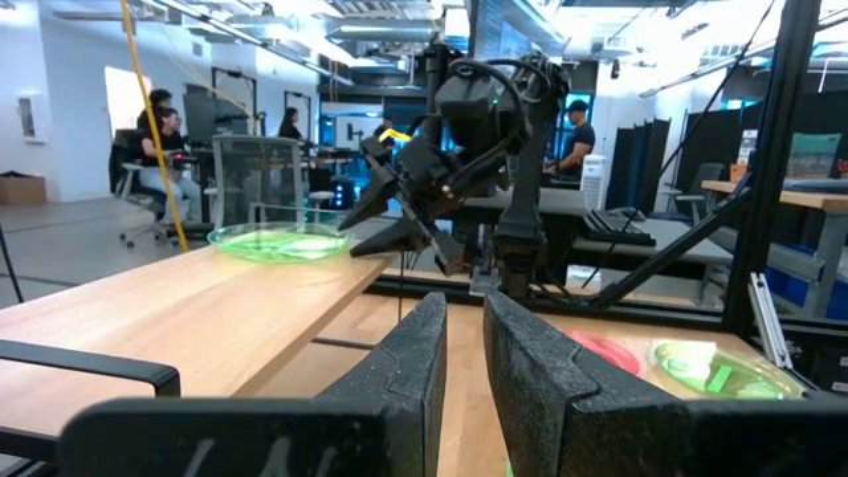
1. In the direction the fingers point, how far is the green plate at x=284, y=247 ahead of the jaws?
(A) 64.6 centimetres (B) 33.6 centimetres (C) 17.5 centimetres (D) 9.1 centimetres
(B)
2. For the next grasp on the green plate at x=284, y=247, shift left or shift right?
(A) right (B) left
(B)
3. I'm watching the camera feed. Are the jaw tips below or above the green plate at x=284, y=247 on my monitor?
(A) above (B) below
(B)
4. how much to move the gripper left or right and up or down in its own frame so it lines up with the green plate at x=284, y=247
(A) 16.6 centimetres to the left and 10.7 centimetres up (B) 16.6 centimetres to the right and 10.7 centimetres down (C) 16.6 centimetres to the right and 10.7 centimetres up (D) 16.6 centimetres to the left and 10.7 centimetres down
(D)
